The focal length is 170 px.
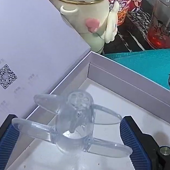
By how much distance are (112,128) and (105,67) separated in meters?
0.083

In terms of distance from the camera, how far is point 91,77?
0.830 ft

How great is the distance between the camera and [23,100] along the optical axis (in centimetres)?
15.7

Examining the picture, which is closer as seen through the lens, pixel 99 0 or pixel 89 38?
pixel 99 0

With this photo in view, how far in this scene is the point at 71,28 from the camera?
20.6cm

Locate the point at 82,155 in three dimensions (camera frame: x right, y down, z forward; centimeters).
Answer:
(-0.2, 8.7, 19.2)

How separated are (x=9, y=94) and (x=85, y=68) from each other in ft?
0.377

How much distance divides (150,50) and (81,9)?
0.169m

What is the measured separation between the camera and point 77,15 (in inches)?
8.08

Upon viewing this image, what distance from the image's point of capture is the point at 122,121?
0.114 m

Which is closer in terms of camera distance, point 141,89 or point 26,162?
point 26,162

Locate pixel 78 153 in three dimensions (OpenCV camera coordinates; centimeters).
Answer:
(-0.6, 8.4, 19.3)

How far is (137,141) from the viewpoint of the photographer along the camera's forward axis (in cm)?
8.8

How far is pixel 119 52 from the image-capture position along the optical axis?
0.321 meters

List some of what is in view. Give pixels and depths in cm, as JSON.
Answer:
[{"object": "open lavender gift box", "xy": [146, 81], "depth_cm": 20.3}]

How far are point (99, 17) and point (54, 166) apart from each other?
20.2 centimetres

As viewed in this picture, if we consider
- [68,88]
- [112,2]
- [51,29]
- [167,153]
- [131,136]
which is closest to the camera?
[167,153]

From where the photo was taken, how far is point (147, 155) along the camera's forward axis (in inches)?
2.99
